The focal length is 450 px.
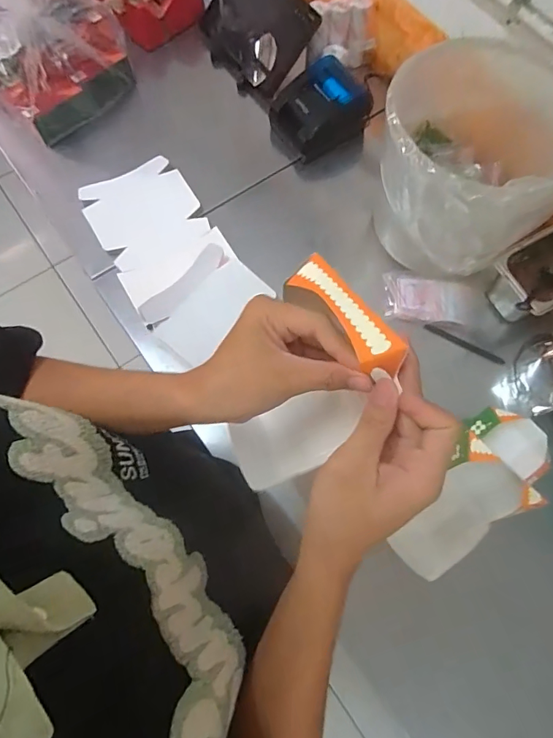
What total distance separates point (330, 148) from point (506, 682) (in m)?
1.116

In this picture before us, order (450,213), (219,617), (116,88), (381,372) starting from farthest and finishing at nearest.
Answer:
(116,88) > (450,213) > (219,617) > (381,372)

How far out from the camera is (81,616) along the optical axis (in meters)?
0.230

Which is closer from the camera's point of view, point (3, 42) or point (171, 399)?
point (171, 399)

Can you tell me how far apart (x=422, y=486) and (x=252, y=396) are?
13.0cm

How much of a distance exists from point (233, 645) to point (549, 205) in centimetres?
57.4

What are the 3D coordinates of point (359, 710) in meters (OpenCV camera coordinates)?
(0.196, 0.788, 1.046)

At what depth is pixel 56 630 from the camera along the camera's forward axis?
0.213 metres

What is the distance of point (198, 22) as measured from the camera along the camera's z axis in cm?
89.1

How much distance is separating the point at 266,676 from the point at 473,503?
0.350 meters

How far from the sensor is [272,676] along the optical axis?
0.317 m

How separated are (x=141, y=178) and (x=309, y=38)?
401 millimetres

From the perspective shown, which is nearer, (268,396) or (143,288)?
(268,396)

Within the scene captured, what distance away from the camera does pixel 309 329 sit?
308 millimetres

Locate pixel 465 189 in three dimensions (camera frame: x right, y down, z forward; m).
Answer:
(0.225, -0.213, 0.507)

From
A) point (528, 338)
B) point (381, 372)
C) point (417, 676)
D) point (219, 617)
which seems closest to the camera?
point (381, 372)

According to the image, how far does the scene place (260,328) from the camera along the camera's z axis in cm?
31.7

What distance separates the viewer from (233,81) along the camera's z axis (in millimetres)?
905

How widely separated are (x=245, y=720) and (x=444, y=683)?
883 millimetres

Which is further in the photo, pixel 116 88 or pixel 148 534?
pixel 116 88

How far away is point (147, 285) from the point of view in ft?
2.329

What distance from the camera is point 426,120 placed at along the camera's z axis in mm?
688

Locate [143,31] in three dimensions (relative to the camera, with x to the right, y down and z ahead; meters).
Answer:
(-0.267, -0.685, 0.903)
